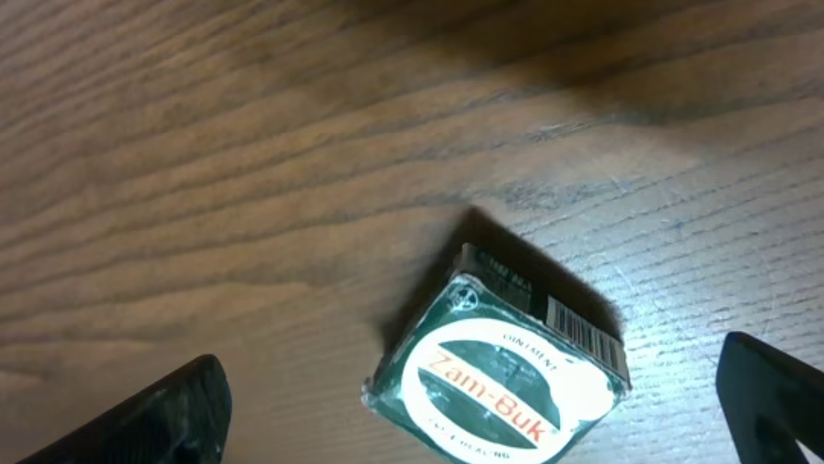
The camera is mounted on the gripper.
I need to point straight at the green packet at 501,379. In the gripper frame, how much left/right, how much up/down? Right 12 mm, down 37 mm
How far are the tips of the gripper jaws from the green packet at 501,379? Roughly 57 mm
